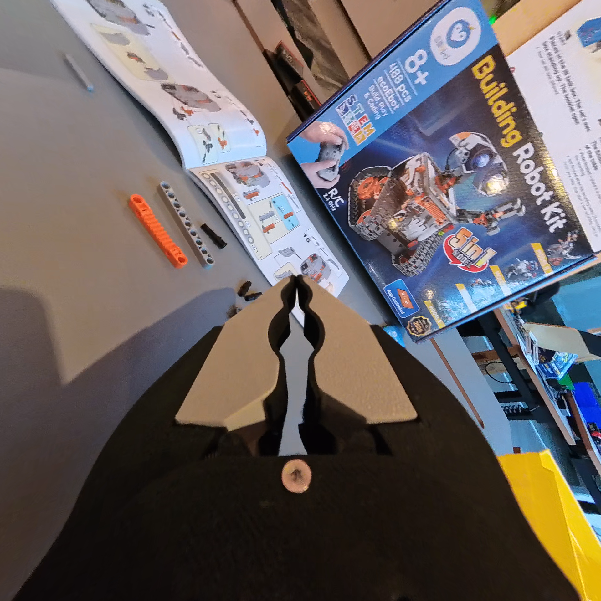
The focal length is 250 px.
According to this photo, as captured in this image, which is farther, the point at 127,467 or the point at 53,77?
the point at 53,77

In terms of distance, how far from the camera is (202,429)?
63 mm

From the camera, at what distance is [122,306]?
0.15 meters

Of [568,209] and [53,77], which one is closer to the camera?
[53,77]

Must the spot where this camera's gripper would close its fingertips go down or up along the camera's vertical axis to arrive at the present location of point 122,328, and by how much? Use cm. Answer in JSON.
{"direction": "down", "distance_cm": 2.9}

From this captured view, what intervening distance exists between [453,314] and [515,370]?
182.8cm

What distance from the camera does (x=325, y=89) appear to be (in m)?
2.89

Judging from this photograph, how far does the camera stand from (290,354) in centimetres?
22.5

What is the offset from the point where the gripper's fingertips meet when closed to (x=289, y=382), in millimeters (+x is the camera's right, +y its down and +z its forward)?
(-8, 83, 61)

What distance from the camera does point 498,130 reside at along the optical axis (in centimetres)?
26.8

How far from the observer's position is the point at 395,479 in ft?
0.16

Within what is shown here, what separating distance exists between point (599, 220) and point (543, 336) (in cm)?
163.5

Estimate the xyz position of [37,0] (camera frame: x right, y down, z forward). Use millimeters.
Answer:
(-186, -213, 178)

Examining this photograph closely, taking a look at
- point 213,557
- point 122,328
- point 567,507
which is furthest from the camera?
point 567,507

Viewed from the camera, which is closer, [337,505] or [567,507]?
[337,505]

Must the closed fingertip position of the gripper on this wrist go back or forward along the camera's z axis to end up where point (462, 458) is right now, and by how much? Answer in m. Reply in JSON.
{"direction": "back", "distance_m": 0.097}

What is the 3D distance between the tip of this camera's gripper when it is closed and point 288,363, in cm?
9.6

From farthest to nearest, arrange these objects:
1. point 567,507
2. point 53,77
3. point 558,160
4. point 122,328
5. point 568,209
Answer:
point 567,507, point 558,160, point 568,209, point 53,77, point 122,328

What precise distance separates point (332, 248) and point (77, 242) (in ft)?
0.87

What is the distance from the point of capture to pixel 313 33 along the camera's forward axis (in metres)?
3.35

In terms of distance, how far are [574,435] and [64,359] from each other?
272.3 centimetres

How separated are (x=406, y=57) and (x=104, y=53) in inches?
10.98

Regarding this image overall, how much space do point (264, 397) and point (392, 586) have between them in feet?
0.14

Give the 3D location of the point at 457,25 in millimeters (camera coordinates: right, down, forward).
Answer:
(156, -272, 250)

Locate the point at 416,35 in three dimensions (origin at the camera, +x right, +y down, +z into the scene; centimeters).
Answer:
(11.8, -27.0, 25.7)

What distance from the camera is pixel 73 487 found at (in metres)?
0.11

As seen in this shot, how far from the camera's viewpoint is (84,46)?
7.54 inches
